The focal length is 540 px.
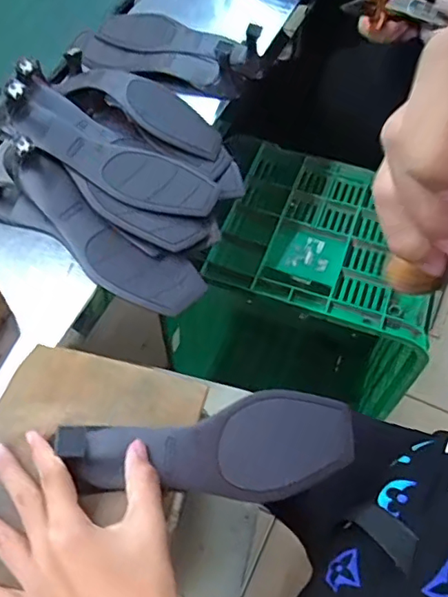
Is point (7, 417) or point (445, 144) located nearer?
point (445, 144)

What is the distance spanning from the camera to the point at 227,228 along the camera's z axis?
2.686ft

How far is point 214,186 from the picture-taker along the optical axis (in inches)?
22.22

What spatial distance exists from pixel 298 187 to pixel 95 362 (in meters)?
0.531

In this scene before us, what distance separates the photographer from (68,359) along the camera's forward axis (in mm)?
428

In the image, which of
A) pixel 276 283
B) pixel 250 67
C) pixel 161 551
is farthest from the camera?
pixel 276 283

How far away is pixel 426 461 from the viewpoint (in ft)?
1.528

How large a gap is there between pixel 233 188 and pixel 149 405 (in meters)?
0.268

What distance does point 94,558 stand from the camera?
31.3 centimetres

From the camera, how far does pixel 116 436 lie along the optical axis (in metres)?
0.387

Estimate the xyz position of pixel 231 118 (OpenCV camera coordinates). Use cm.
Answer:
(1.3, -30.4, 92.1)

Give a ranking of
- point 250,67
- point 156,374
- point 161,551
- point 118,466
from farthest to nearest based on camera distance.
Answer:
point 250,67
point 156,374
point 118,466
point 161,551

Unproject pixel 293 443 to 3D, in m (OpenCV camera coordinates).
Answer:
(0.054, 0.113, 0.411)

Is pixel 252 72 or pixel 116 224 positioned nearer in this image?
pixel 116 224

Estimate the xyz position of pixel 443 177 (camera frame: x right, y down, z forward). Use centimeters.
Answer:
(6.2, -3.4, 15.2)

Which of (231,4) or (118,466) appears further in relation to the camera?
(231,4)

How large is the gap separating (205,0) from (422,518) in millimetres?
733

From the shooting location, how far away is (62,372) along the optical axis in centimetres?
41.6

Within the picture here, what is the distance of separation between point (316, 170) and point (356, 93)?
13.1 centimetres

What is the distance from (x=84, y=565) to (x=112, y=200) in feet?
1.071

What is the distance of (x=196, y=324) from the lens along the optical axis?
123.8 centimetres

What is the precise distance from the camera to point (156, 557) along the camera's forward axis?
1.055ft

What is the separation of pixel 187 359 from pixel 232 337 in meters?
0.119
